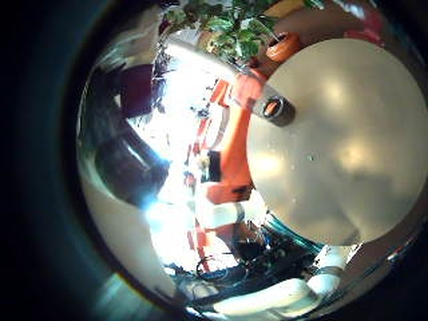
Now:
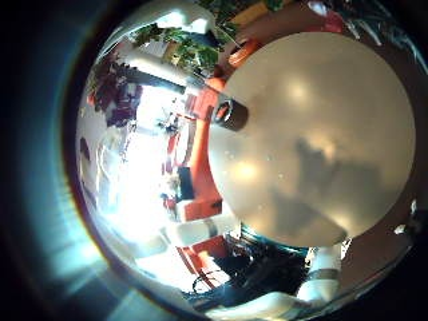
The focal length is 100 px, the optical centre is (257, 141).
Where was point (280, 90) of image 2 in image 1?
[326, 95]
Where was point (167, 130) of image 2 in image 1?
[198, 114]
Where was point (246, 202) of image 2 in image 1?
[279, 193]
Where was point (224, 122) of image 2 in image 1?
[273, 118]
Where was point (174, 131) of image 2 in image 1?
[205, 116]
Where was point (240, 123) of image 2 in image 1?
[286, 121]
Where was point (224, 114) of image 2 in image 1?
[273, 110]
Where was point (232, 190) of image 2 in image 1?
[267, 181]
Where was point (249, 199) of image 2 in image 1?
[282, 191]
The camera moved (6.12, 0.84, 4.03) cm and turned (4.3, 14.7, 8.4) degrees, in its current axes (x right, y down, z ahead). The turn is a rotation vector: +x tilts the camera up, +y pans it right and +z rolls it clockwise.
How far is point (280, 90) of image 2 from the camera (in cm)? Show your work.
In image 1: (326, 95)
Lens distortion: too large to triangulate
Depth ~ 32.6 cm
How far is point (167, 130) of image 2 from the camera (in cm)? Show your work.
In image 1: (198, 114)
Lens distortion: too large to triangulate
Depth ~ 370.2 cm
